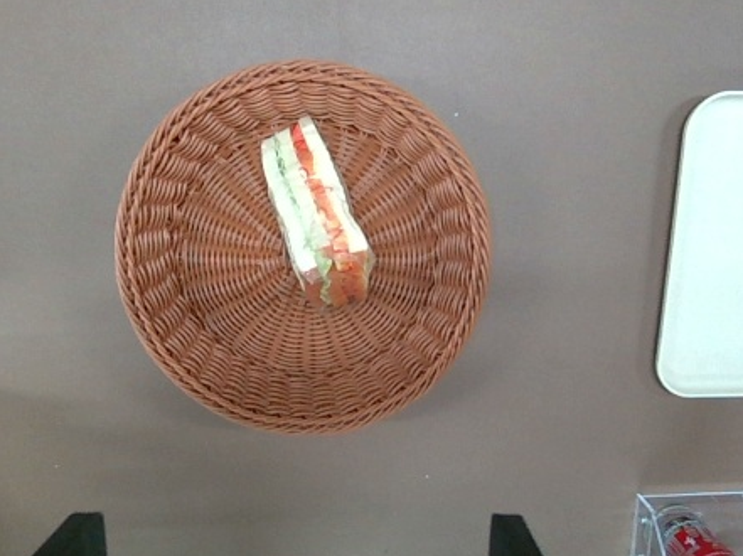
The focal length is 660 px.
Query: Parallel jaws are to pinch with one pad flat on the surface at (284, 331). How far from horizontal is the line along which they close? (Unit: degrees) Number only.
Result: 88
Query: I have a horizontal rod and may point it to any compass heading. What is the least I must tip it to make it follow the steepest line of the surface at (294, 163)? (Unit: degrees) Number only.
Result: 54
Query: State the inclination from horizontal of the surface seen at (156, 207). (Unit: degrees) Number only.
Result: 62
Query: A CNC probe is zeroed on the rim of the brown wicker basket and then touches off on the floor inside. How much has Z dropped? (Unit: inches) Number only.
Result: 1.7
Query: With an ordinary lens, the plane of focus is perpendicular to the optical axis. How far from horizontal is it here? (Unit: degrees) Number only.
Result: 11
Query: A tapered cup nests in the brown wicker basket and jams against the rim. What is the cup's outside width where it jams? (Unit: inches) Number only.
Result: 10.8
